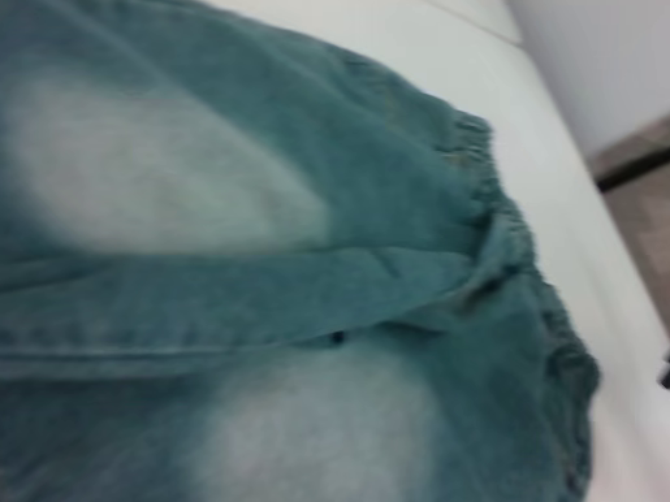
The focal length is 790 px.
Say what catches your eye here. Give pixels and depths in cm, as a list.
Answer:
- waistband [513, 223]: 54.9 cm

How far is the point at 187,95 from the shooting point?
14.30 inches

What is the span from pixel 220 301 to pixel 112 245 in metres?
0.05

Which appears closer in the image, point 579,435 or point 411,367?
point 411,367

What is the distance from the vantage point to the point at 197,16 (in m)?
0.39

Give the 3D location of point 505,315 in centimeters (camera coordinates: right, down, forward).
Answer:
(10.6, 4.0, 49.4)

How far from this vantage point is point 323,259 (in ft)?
1.16

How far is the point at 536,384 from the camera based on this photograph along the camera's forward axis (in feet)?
1.61

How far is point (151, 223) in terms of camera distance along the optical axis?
0.32m

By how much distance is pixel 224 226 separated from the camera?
351mm

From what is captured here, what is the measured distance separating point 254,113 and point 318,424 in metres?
0.16

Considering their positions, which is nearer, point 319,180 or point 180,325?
point 180,325

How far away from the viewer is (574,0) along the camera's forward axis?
93.0cm

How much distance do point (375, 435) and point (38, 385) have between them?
0.17 m

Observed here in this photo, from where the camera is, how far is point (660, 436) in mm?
692

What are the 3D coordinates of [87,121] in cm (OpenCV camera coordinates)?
(-9.7, -5.1, 31.1)

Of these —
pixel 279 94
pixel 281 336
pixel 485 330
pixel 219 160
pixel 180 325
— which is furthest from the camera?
pixel 485 330

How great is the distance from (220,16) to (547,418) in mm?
304
